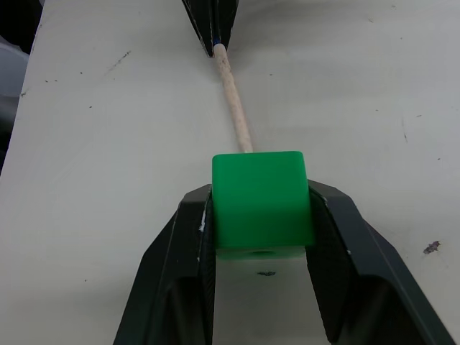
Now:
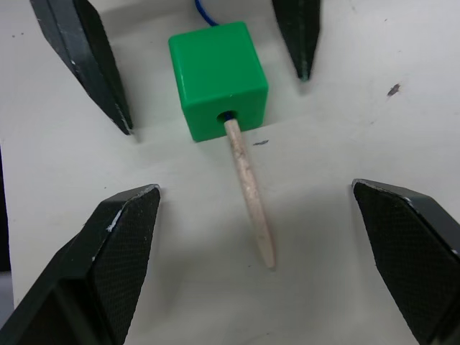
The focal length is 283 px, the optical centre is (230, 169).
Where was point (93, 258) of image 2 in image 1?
on the gripper
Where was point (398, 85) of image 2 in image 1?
[438, 243]
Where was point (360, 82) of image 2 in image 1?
[395, 229]
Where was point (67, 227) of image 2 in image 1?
[27, 319]
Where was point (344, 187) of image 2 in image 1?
out of view
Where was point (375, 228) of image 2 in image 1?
on the gripper
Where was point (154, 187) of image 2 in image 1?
on the gripper
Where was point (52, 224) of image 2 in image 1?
[12, 311]
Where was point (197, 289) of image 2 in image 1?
out of view
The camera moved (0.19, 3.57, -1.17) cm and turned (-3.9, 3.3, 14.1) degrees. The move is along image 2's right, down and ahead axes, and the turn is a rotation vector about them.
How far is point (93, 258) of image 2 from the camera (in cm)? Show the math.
Match in image 1: it moves with the camera, so can't triangulate
Depth by eye ≈ 5.8 cm
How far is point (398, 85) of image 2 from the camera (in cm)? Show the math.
Match in image 1: (438, 243)
Lens distortion: small
Without the rotation = (438, 243) rotated by (3.9, -3.3, -14.1) degrees = (421, 172)
Parallax in y = 172 − 85 = 87 px
Pixels from centre = 172 − 169 = 3 px
Depth = (focal length × move down − pixels from centre × move ahead) ÷ parallax = (283 × 3.57 − 3 × (-1.17)) ÷ 87 = (1010.31 − (-3.51)) ÷ 87 = 1013.82 ÷ 87 = 11.7 cm
